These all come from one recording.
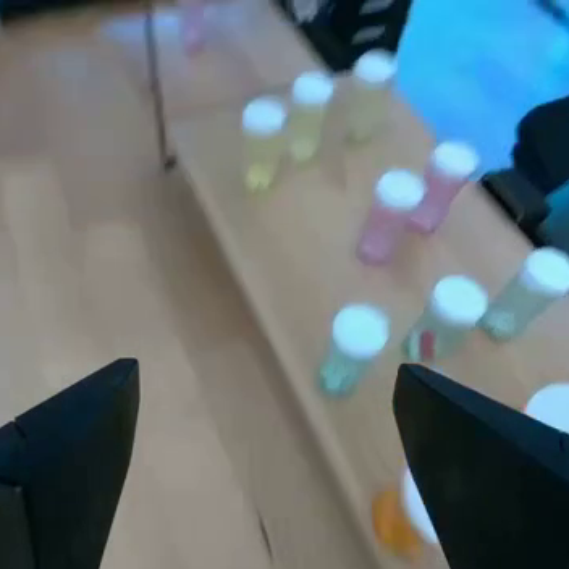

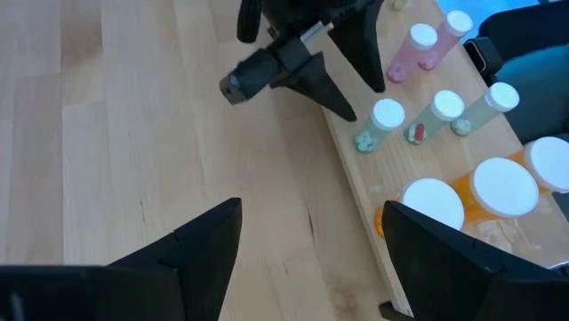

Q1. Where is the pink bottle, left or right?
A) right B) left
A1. A

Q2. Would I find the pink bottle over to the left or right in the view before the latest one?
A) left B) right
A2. B

